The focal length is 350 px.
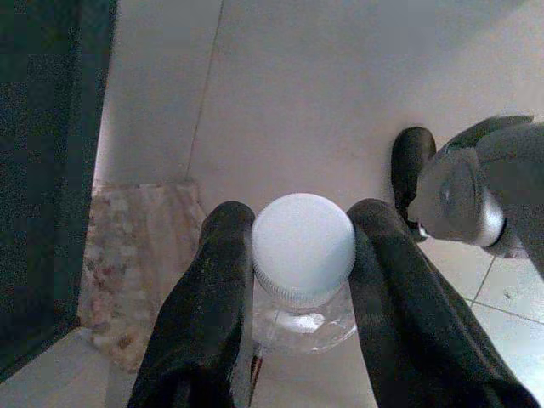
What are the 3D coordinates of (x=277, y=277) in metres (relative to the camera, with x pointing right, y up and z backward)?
(0.000, -0.018, -0.081)

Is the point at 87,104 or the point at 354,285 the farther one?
the point at 87,104

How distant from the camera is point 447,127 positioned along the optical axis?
21.82 inches

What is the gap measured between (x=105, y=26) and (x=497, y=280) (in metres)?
0.787

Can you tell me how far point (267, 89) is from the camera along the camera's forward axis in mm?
587

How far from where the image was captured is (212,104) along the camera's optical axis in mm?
612

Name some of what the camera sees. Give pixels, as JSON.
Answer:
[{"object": "white-capped clear bottle", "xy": [303, 255]}]

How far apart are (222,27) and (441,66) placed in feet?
1.197

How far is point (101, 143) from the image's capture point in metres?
0.653

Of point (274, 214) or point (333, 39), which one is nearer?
point (274, 214)

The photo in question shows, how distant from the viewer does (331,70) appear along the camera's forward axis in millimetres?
568

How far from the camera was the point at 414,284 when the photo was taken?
64mm

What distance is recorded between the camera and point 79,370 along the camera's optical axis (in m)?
0.664

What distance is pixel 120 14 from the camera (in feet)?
1.962

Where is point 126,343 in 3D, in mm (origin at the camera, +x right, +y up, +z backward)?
(-314, -291, -704)

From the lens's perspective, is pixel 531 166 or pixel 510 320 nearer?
pixel 531 166

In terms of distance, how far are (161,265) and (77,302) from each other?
220 millimetres

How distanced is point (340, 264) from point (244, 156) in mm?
554
